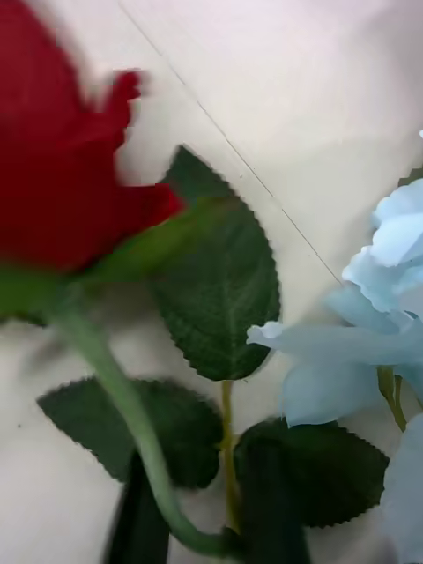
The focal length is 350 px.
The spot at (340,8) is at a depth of 0.121 meters.
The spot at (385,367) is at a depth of 0.104 meters.
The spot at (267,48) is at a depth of 0.119 meters.
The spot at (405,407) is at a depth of 0.106 meters.
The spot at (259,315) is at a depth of 0.103 meters.
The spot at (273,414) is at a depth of 0.106 meters.
